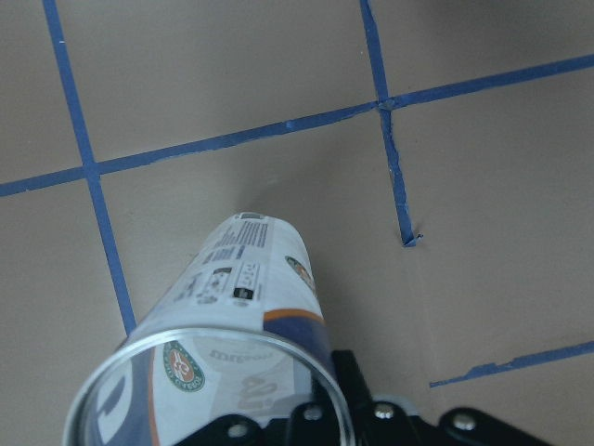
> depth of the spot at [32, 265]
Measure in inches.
Maybe 14.1 in.
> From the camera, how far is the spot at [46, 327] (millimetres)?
Maybe 363 mm.
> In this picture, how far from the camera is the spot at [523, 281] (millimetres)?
It's 364 mm away.
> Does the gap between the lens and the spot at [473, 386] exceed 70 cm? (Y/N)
N
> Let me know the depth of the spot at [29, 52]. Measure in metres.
That's 0.341 m.
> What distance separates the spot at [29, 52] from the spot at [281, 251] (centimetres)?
About 29.1 cm.
